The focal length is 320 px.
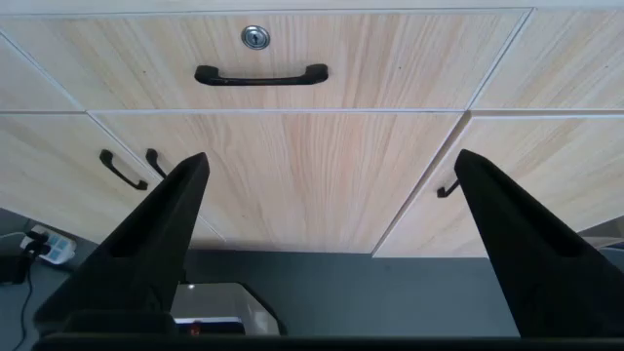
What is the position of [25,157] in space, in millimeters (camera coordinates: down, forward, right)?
(-27, 474, -429)

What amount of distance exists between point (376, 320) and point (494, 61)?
0.883m

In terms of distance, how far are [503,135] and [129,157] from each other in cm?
52.1

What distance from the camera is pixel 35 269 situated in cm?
105.4

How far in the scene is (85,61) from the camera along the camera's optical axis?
0.970 feet

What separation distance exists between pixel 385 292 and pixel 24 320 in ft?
3.720

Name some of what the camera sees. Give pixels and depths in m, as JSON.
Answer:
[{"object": "black handle", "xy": [260, 81], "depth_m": 0.299}]

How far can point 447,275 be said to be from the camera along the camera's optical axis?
1042 millimetres

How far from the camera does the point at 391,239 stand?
86.8cm

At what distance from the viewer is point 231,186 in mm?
566

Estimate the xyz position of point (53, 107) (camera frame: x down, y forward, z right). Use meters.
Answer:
(-0.078, 0.364, -0.297)

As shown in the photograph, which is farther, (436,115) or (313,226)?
(313,226)

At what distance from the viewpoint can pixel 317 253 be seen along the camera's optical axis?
1.066 m

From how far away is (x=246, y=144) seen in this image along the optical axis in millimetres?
431

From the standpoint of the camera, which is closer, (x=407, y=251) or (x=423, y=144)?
(x=423, y=144)

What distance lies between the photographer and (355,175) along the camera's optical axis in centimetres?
51.9

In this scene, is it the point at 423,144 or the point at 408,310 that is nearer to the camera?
the point at 423,144

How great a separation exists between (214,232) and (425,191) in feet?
1.819
